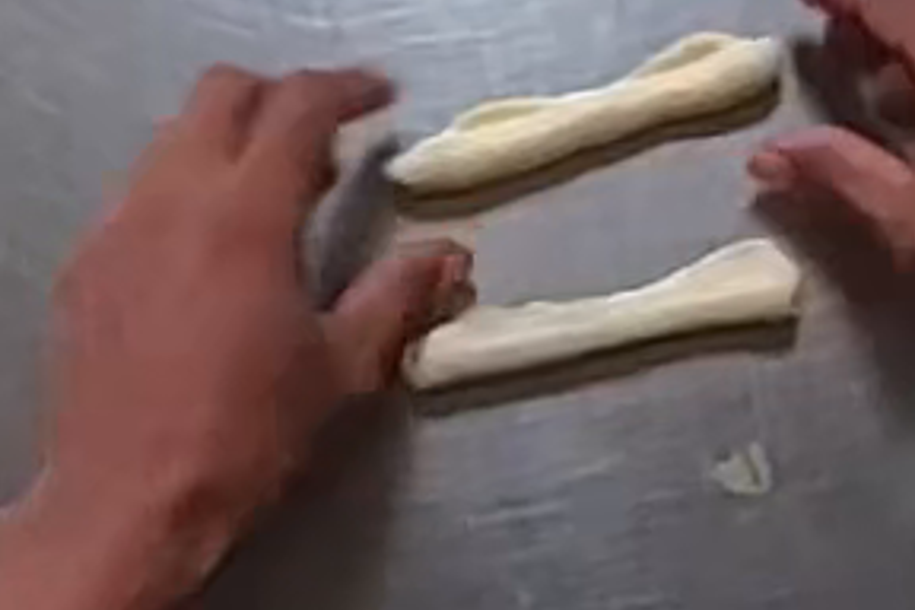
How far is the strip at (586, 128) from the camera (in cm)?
60.2
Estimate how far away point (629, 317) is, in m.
0.591
